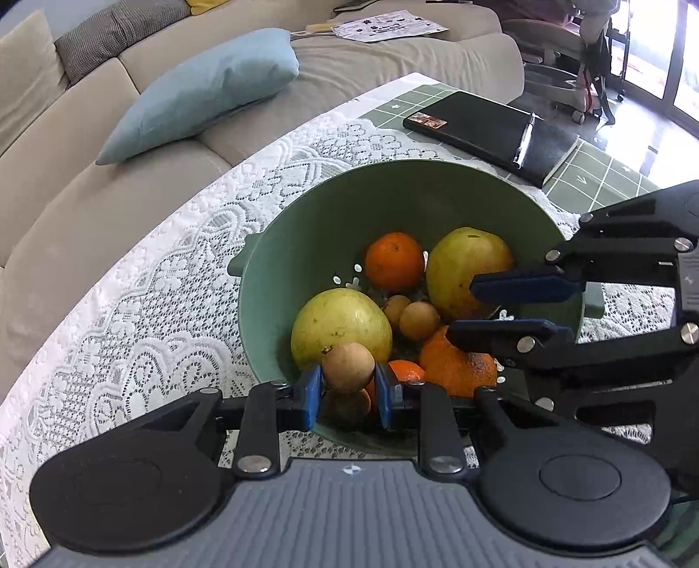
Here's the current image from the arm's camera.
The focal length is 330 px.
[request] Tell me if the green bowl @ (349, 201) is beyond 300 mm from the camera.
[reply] no
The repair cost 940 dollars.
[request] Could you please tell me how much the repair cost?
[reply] 940 dollars
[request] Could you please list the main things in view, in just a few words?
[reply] Gripper, colander, fruit, lace cloth, notebook, pen, sofa, cushions, chair
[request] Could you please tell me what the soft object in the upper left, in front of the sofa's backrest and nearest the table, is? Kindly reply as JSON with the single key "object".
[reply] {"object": "light blue pillow"}
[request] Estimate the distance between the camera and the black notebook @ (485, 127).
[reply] 355 mm
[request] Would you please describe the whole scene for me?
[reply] A black gripper holds a small, round brown fruit over a green colander containing more fruit. The colander sits on a table with a white lace cloth, along with a black notebook and a pen. A beige sofa with cushions stands behind the table, and an office chair is visible in the background.
